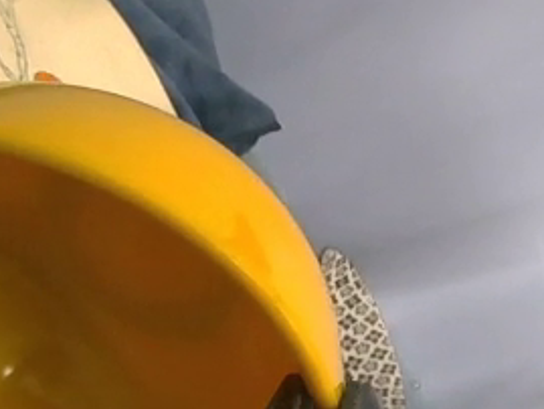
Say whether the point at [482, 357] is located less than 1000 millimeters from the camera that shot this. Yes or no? Yes.
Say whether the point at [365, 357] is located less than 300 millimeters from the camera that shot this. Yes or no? No.
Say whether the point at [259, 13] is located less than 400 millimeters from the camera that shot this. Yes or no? No.
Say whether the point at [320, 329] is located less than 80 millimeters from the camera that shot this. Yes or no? No.
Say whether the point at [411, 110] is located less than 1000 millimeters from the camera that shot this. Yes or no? Yes.
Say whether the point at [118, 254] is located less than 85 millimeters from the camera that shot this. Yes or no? No.
